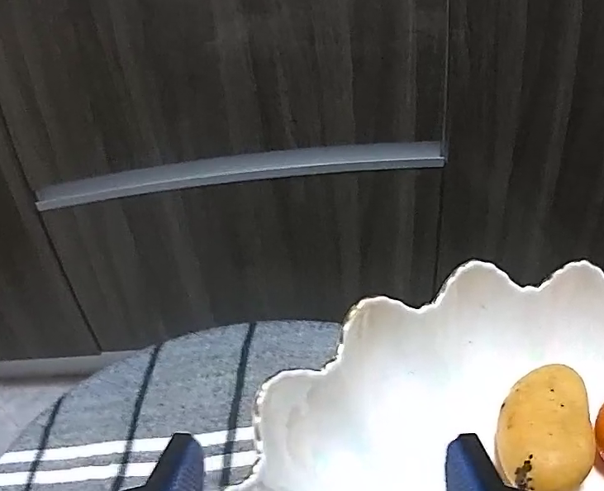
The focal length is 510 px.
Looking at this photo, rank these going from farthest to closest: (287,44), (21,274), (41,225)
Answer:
(21,274) → (41,225) → (287,44)

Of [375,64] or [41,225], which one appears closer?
[375,64]

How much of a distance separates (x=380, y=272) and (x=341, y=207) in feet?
0.426

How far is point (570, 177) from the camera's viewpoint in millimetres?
673

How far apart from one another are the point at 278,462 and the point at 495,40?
564 mm

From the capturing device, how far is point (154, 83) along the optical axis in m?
0.599

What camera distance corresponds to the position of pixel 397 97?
617mm

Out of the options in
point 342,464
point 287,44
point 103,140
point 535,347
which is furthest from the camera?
point 103,140

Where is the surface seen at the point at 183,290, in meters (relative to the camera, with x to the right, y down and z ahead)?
(-0.186, 0.068, 0.784)

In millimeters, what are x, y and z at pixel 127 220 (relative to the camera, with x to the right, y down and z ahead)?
(-252, -41, 707)

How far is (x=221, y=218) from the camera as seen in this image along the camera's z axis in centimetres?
71.0

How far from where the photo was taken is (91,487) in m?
0.241

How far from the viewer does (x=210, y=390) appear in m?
0.293

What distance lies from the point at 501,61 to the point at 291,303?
0.479 meters

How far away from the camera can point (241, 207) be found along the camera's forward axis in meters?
0.700

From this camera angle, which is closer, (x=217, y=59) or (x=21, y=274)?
(x=217, y=59)

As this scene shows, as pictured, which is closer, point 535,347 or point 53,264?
point 535,347

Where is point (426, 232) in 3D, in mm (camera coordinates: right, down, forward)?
(181, -21, 728)

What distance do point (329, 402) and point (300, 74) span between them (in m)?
0.474

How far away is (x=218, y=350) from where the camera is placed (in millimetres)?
319

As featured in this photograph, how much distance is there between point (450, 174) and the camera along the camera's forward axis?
2.218 ft

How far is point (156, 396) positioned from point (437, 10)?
517 mm

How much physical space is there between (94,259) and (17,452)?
1.692 ft
